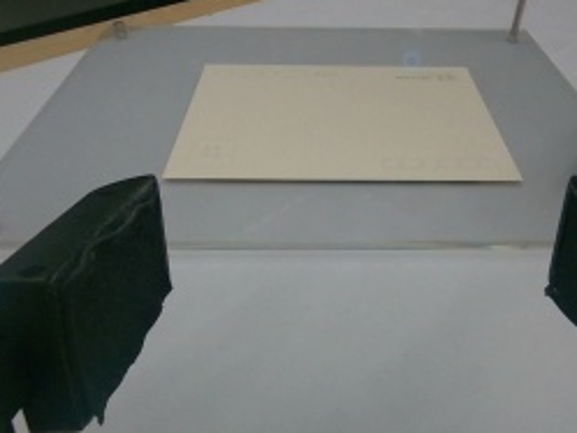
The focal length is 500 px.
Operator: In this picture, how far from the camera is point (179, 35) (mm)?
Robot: I'd say 408 mm.
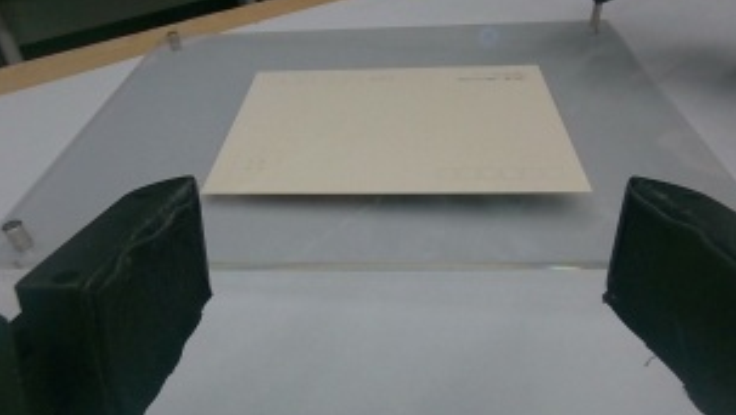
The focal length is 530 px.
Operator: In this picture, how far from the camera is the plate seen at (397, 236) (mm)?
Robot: I'd say 234 mm.
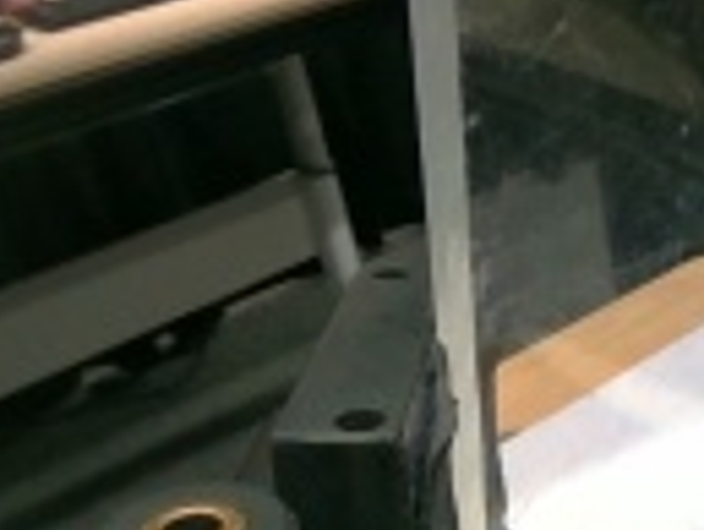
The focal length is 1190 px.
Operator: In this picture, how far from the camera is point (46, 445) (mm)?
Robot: I'd say 2145 mm.
